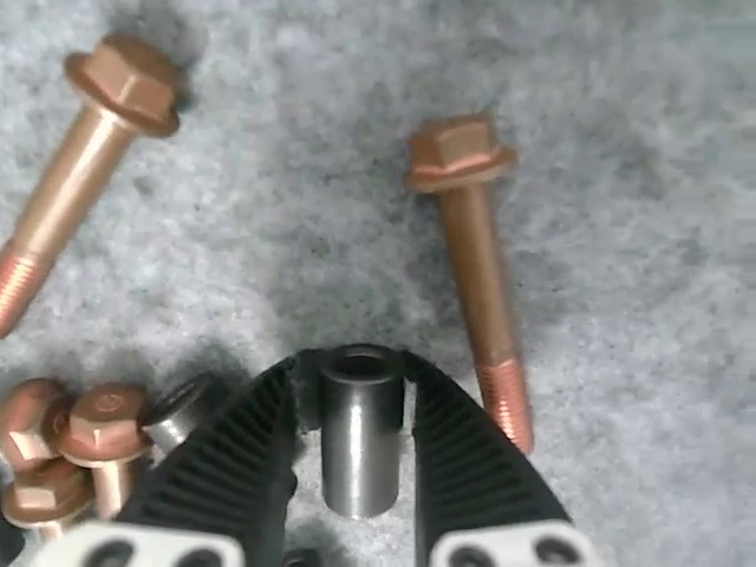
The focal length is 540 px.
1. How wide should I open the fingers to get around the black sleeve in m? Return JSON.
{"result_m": 0.016}
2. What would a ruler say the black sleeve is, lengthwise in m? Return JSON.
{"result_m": 0.035}
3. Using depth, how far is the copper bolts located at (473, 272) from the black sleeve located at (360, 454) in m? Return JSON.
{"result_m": 0.042}
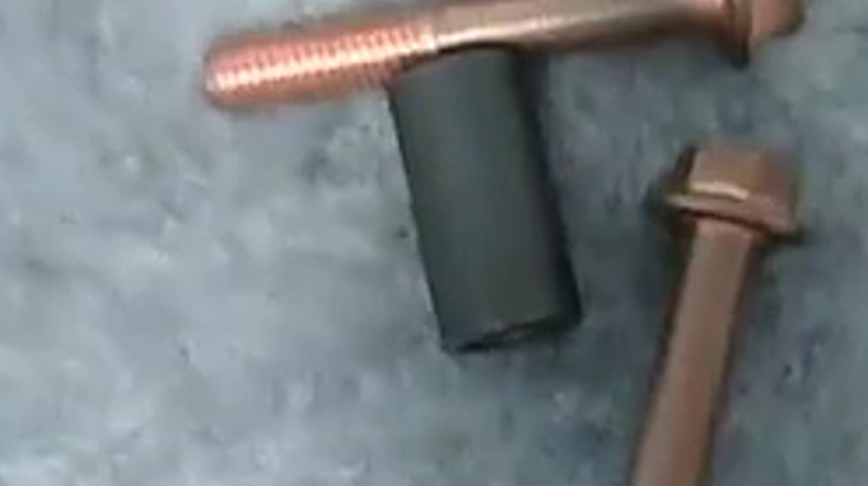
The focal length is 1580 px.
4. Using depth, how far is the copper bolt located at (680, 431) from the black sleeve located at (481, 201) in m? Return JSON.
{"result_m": 0.033}
